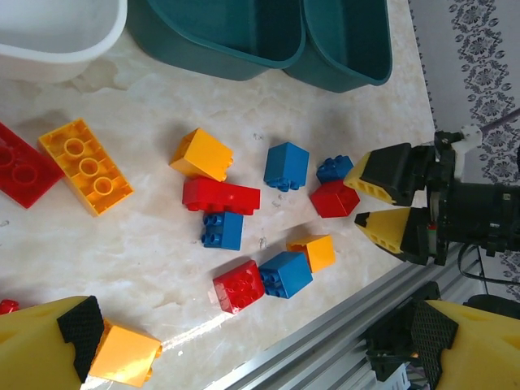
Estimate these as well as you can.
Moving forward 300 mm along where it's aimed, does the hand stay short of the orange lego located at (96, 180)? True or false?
False.

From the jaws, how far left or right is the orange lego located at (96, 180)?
My estimate is 114 mm to the left.

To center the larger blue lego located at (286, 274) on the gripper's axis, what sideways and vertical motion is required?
The gripper should go 28 mm to the right and 128 mm down.

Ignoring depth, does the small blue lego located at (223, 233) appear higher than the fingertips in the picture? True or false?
True.

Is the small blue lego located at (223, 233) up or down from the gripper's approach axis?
To aim directly at the small blue lego located at (223, 233), the end effector must shift, in its own frame, down.

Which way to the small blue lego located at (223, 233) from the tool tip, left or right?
Left, as far as I can tell.

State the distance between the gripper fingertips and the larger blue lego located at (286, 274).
Looks like 218 mm.

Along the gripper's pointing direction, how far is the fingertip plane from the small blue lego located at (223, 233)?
It's 160 mm.

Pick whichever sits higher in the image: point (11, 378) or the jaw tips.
The jaw tips are higher in the image.

